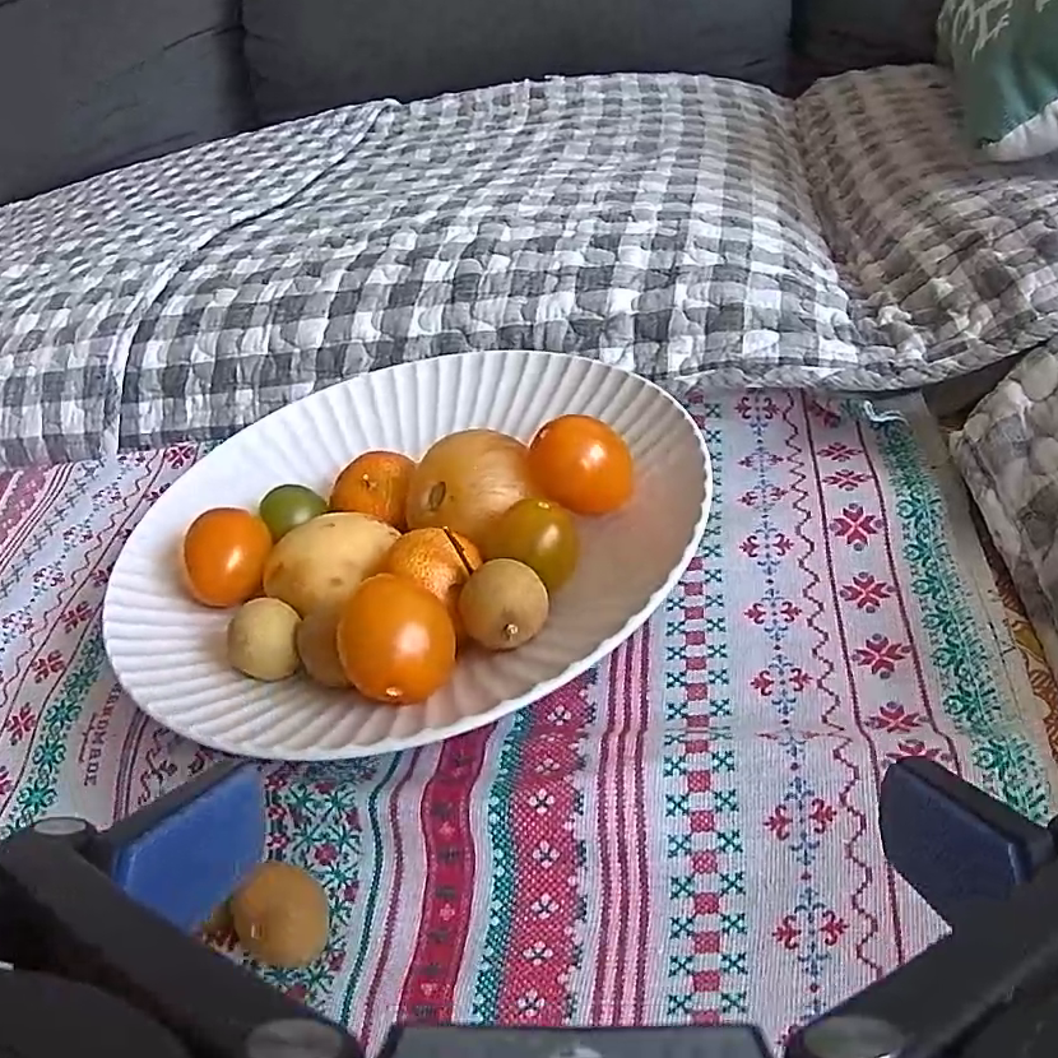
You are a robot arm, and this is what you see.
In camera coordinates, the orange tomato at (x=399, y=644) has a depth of 251 mm.
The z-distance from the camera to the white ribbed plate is 293 mm.
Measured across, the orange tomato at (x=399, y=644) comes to 34 mm.
